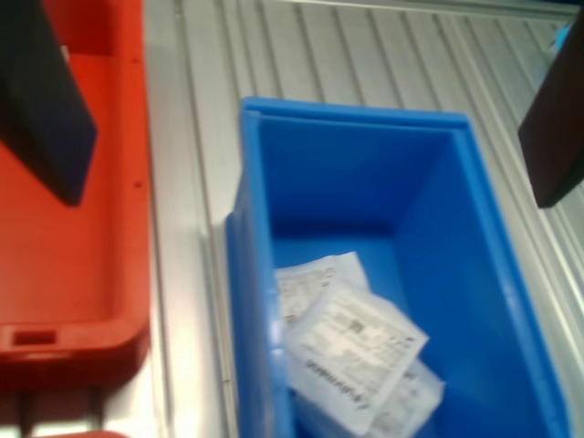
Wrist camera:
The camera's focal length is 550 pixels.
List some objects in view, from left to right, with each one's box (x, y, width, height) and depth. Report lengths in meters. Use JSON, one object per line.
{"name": "red plastic bin", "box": [0, 0, 150, 391], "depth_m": 0.368}
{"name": "blue plastic bin", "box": [227, 99, 342, 339], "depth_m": 0.411}
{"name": "white packet", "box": [275, 252, 94, 76], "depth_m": 0.379}
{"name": "white packet", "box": [286, 278, 142, 157], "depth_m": 0.334}
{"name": "white packet", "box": [366, 360, 78, 78], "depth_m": 0.360}

